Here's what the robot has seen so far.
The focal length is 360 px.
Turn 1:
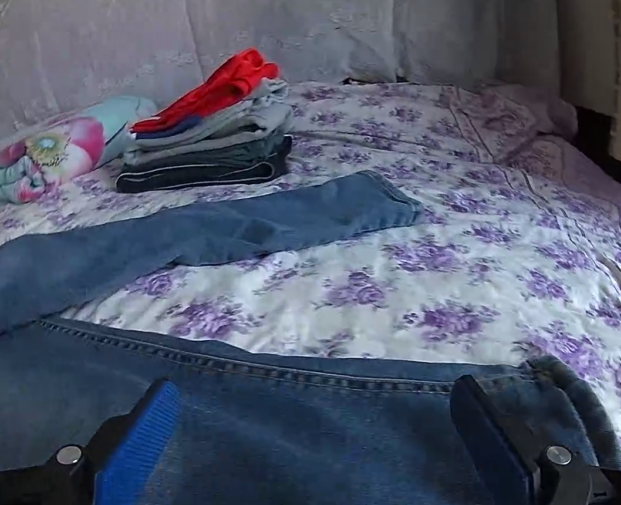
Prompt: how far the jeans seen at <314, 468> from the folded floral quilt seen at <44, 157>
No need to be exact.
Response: ~62 centimetres.

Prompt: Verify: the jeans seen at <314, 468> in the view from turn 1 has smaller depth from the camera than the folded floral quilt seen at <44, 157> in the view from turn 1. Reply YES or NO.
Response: YES.

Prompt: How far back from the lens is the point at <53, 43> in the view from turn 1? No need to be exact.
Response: ~69 centimetres.

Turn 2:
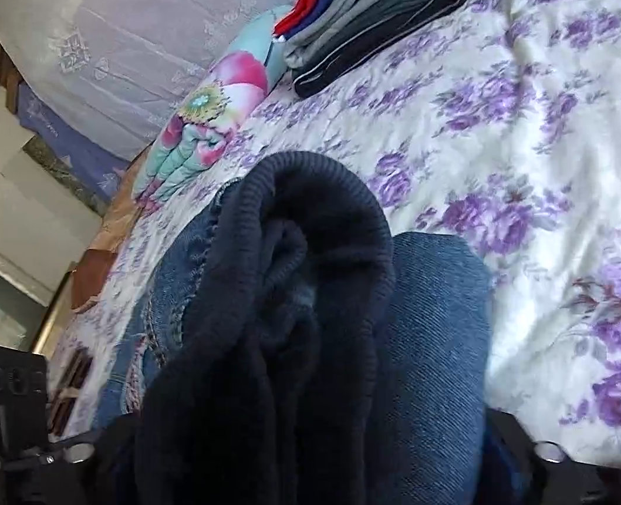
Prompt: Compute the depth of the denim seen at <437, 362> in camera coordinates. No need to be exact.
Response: ~8 centimetres.

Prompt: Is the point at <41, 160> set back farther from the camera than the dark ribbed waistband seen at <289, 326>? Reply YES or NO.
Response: YES.

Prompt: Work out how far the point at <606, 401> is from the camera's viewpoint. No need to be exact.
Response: ~6 centimetres.

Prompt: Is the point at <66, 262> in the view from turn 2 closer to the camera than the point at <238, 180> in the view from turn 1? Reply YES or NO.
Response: NO.

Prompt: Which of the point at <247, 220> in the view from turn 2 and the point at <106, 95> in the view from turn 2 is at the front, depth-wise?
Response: The point at <247, 220> in the view from turn 2.

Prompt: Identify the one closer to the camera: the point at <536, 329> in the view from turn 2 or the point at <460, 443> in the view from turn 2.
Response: The point at <460, 443> in the view from turn 2.

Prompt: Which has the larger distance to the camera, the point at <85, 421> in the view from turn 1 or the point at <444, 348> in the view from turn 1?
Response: The point at <444, 348> in the view from turn 1.

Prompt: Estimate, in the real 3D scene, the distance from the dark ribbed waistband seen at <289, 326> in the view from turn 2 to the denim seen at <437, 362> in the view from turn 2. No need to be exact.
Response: ~4 centimetres.

